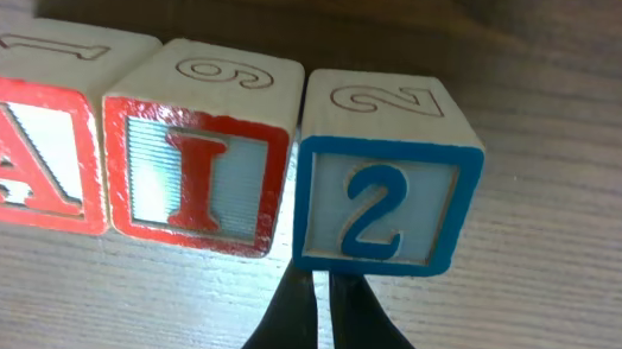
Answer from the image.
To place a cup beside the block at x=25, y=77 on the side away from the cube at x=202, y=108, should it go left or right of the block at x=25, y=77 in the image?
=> left
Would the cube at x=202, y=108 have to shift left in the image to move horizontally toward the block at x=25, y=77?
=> yes
